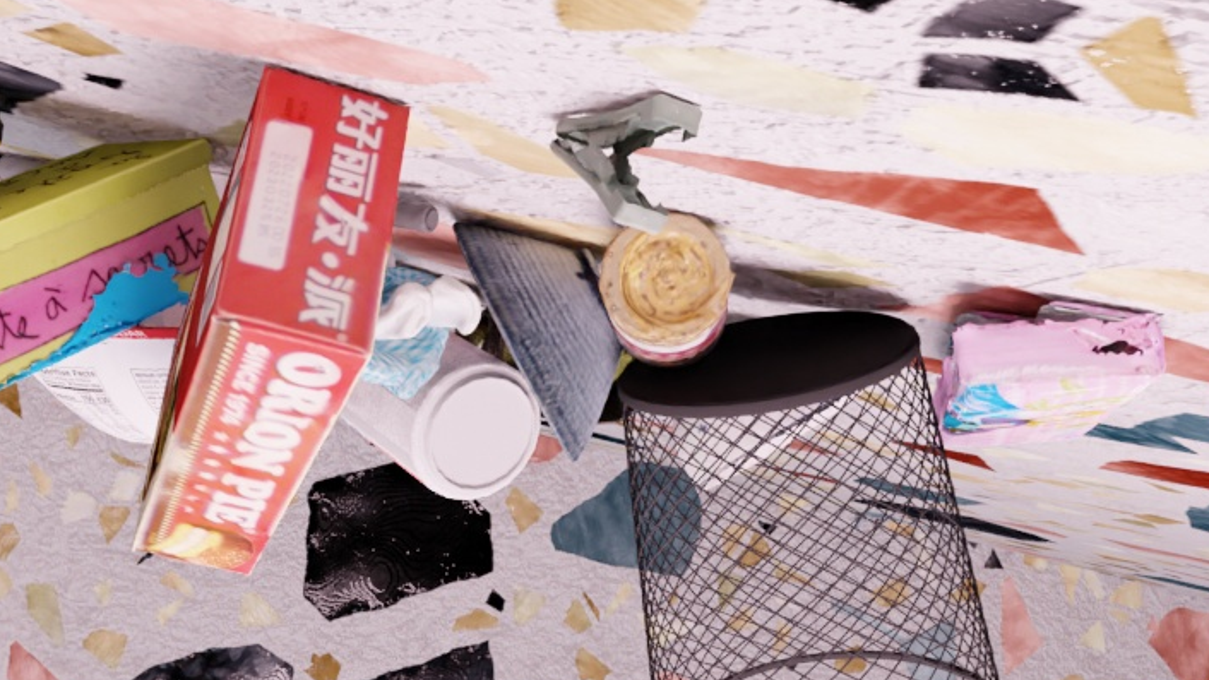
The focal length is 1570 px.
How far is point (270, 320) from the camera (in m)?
0.626
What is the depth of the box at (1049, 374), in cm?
75.4
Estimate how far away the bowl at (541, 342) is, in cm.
80.0
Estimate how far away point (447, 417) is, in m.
0.842
